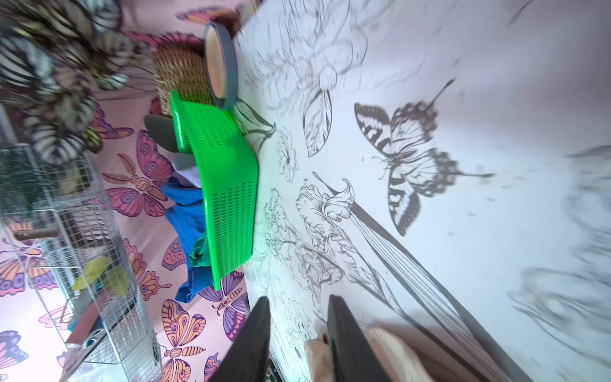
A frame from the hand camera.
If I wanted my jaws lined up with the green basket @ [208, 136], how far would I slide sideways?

Left: 145 millimeters

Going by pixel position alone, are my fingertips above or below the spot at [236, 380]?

Above

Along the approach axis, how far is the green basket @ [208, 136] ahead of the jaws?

269 millimeters

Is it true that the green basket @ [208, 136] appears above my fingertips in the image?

Yes

